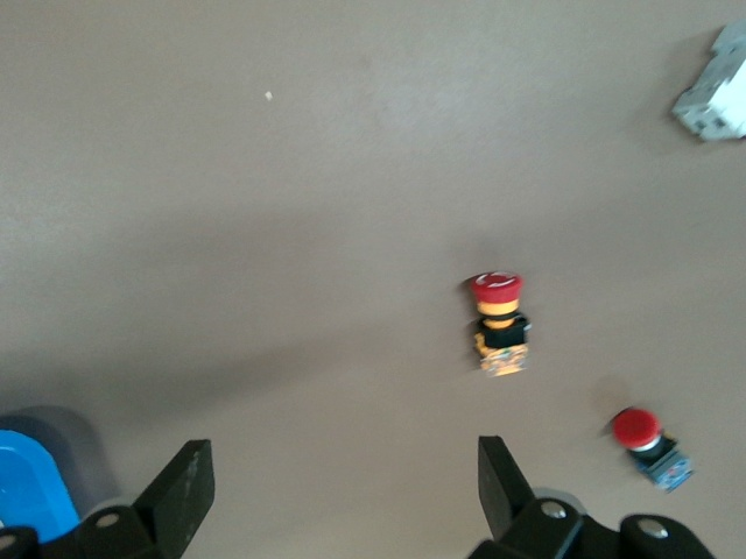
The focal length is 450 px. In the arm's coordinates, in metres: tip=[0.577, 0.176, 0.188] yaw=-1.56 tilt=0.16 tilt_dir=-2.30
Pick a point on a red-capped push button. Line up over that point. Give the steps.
Red-capped push button: at (498, 288)
Going straight down, the gripper lands at: (329, 303)
Error right in the image: about 0.125 m
Error up in the image: about 0.014 m
Image right, in the arm's axes = (cos(yaw), sin(yaw)) = (cos(-1.56), sin(-1.56)) = (0.011, -1.000)
Image up, in the arm's axes = (-sin(yaw), cos(yaw)) = (1.000, 0.011)
Move = error right * image right + error up * image up = 0.125 * (0.011, -1.000) + 0.014 * (1.000, 0.011) = (0.015, -0.125) m
New position = tip + move = (0.577, 0.176) + (0.015, -0.125) = (0.592, 0.051) m
Distance to move = sqrt(0.015^2 + (-0.125)^2) = 0.126 m
Already lined up (within 0.02 m)? 0.126 >= 0.02, so no
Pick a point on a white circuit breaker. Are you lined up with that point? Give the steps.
White circuit breaker: at (711, 107)
Going straight down, the gripper lands at: (329, 303)
Error right in the image: about 0.280 m
Error up in the image: about 0.143 m
Image right, in the arm's axes = (cos(yaw), sin(yaw)) = (cos(-1.56), sin(-1.56)) = (0.011, -1.000)
Image up, in the arm's axes = (-sin(yaw), cos(yaw)) = (1.000, 0.011)
Move = error right * image right + error up * image up = 0.280 * (0.011, -1.000) + 0.143 * (1.000, 0.011) = (0.146, -0.278) m
New position = tip + move = (0.577, 0.176) + (0.146, -0.278) = (0.723, -0.102) m
Distance to move = sqrt(0.146^2 + (-0.278)^2) = 0.314 m
Lined up (within 0.02 m)? 0.314 >= 0.02, so no
